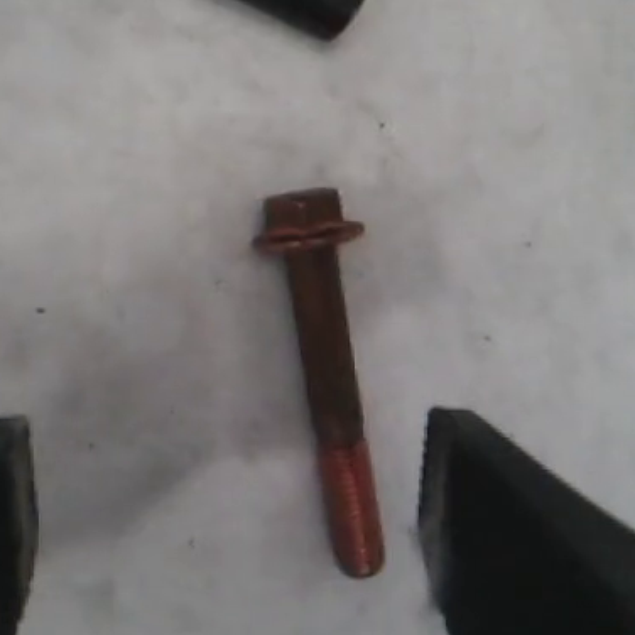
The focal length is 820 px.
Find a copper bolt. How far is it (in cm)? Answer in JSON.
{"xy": [306, 225], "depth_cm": 14.8}
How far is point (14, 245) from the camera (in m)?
0.142
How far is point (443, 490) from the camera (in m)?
0.108
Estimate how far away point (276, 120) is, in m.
0.160
